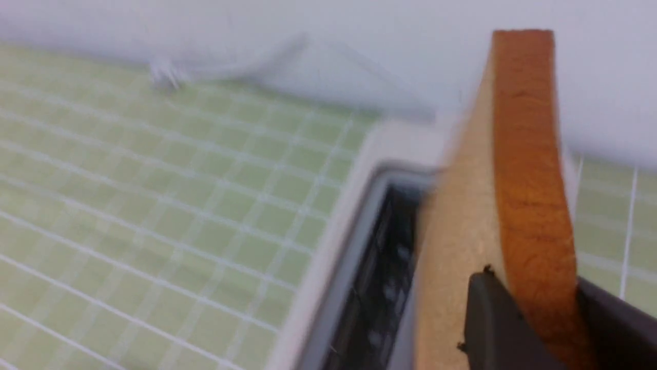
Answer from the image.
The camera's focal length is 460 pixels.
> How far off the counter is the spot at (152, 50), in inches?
1.8 in
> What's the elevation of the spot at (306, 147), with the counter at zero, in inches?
0.0 in
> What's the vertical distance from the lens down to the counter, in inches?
15.7 in
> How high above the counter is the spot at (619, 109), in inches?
2.5 in
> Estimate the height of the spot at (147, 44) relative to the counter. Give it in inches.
2.0 in
